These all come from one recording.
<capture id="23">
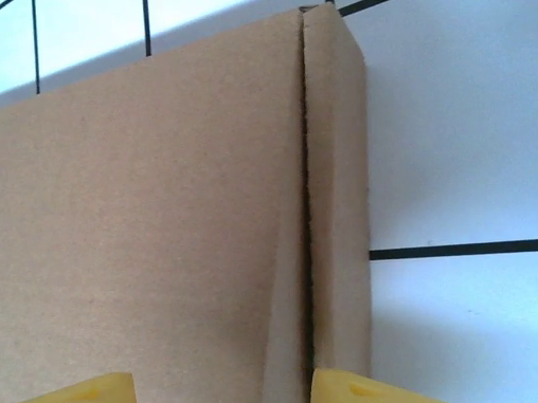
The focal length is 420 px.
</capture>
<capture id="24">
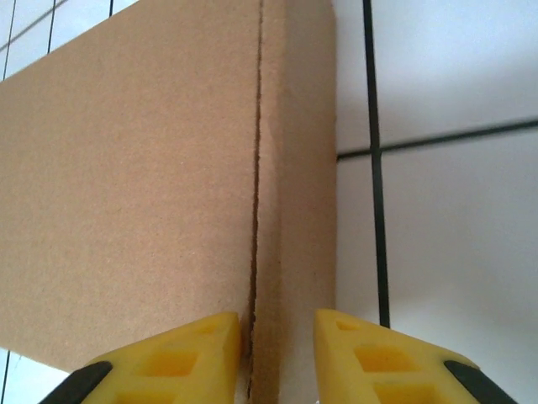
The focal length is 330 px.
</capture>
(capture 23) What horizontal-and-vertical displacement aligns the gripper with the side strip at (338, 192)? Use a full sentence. To center the side strip at (338, 192) on the tool axis, the gripper moves 36 millimetres to the right and 28 millimetres up.
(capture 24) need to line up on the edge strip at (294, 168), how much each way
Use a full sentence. The planar move that aligns the end effector with the edge strip at (294, 168) is 6 millimetres to the right and 35 millimetres up.
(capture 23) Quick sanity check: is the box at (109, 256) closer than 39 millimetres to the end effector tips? No.
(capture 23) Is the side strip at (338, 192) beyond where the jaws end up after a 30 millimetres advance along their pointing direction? Yes.
